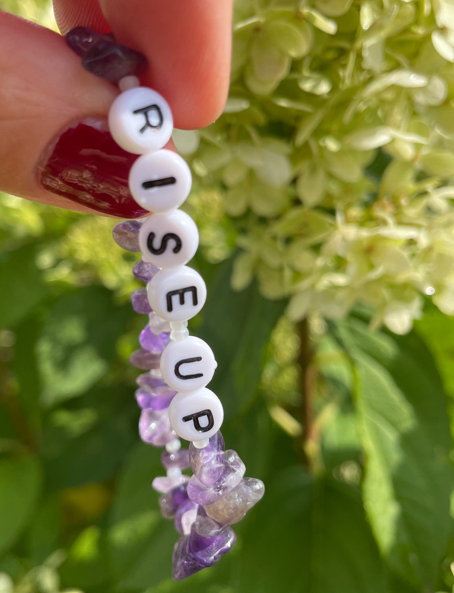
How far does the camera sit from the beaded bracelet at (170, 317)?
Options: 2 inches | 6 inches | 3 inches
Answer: 3 inches
